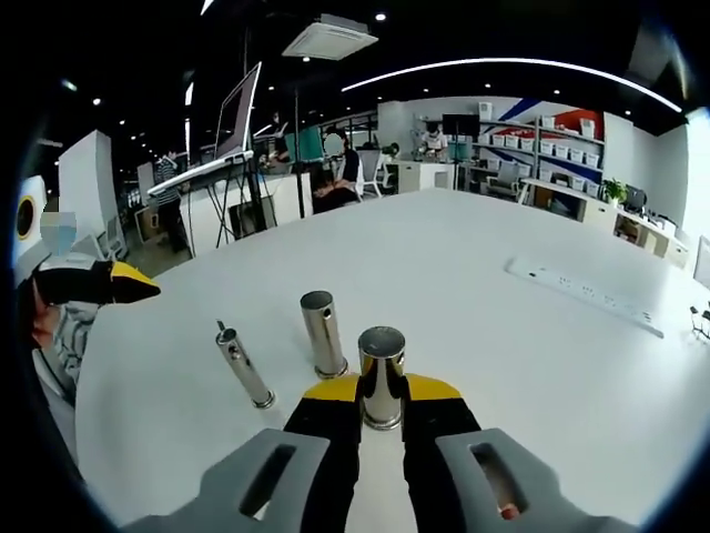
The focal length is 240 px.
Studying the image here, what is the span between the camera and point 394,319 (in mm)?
213

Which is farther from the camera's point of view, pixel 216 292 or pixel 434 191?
pixel 434 191

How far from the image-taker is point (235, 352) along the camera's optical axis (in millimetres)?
105

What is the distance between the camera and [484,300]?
9.09 inches

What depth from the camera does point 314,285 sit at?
0.269 m

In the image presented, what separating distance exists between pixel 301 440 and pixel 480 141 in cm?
543.2

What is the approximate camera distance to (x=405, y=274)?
11.22 inches

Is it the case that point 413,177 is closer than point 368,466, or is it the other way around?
point 368,466

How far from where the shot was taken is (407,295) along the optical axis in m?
0.246

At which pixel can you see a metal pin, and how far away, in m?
(379,372), 0.096 m

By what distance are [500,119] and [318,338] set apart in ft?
18.639

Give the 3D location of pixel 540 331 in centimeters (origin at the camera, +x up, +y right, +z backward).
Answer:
(-5.8, 16.7, -17.9)

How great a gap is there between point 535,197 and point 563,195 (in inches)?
23.33

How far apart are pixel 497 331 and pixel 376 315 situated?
0.116 metres

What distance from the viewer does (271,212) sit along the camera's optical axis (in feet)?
6.019

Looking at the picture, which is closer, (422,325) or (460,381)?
(460,381)

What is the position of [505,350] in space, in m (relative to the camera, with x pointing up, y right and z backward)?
(-0.066, 0.115, -0.167)

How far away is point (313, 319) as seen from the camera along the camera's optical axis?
0.428 ft
